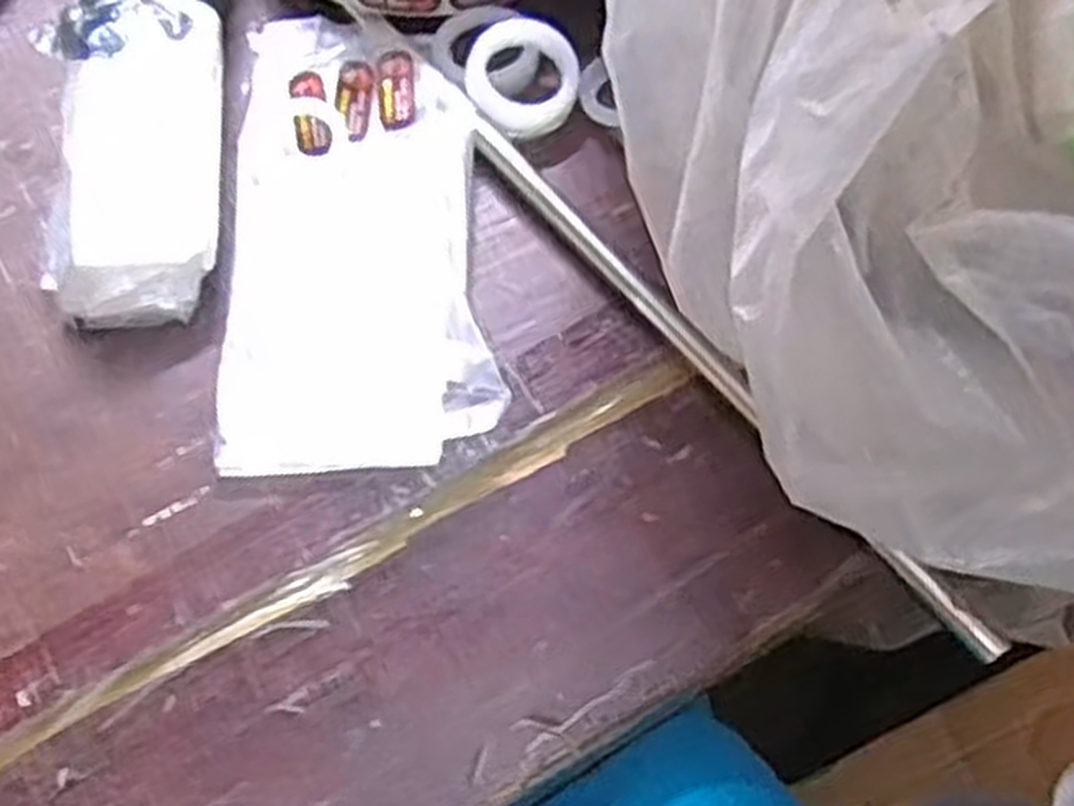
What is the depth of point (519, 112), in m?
0.585
